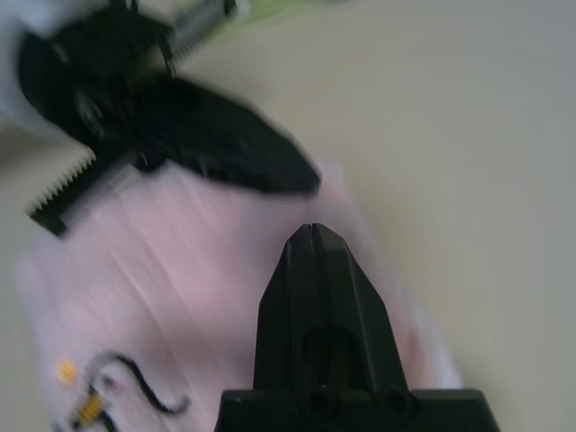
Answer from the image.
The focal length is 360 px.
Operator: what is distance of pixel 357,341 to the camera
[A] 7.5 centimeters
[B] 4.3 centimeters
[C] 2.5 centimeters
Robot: A
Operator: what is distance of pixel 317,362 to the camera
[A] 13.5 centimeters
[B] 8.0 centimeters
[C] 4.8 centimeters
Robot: B
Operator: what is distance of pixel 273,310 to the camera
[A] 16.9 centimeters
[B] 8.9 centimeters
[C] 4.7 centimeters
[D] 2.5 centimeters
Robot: B
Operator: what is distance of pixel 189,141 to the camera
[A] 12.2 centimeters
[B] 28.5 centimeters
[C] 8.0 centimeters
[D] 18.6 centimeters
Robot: A
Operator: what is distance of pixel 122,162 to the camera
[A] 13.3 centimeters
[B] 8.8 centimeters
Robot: A
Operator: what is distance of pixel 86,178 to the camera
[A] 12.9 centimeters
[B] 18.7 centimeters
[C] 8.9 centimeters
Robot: A
